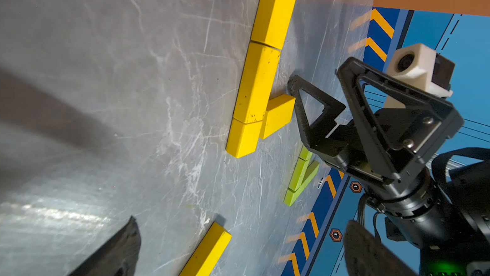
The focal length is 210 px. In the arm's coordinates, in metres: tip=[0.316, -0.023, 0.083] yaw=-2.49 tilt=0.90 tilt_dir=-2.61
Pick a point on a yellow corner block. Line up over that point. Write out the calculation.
Yellow corner block: at (280, 105)
Going straight down, the gripper lands at: (157, 160)
Offset right in the picture ~ 0.129 m
Offset up in the picture ~ -0.017 m (as if seen from straight overhead; perspective puts the point's pixel above the landing spot)
Picture right, in the arm's axes = (cos(yaw), sin(yaw)) = (cos(-2.49), sin(-2.49)) = (-0.795, -0.606)
Picture up, in the arm's axes = (-sin(yaw), cos(yaw)) = (0.606, -0.795)
Move = offset right * picture right + offset up * picture up = 0.129 * (-0.795, -0.606) + (-0.017) * (0.606, -0.795) = (-0.113, -0.065) m
Target = tip + move = (0.316, -0.023) + (-0.113, -0.065) = (0.203, -0.088) m
Length of the move = sqrt((-0.113)**2 + (-0.065)**2) = 0.130 m
Already lined up (within 0.02 m)? 0.130 >= 0.02, so no
